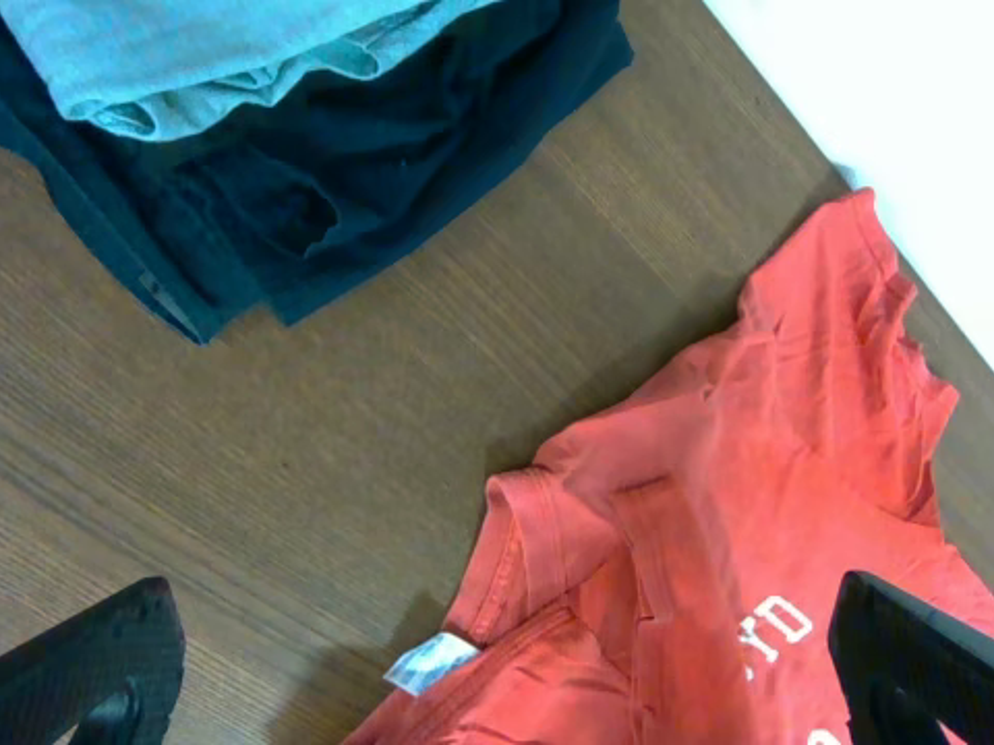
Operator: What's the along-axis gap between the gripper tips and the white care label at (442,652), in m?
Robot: 0.158 meters along the approach axis.
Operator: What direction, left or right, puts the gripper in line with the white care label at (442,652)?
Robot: Left, no doubt.
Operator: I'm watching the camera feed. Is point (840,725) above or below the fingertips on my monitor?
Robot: In the camera image, point (840,725) is below the fingertips.
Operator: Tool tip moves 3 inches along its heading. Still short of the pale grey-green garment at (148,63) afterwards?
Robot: yes
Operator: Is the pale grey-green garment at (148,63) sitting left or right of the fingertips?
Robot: The pale grey-green garment at (148,63)? left.
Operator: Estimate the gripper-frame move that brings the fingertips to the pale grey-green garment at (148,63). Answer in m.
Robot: You'd move 0.120 meters to the left, 0.068 meters up and 0.173 meters forward.
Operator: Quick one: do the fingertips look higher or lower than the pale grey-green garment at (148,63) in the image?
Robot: In the image, the fingertips appear lower than the pale grey-green garment at (148,63).
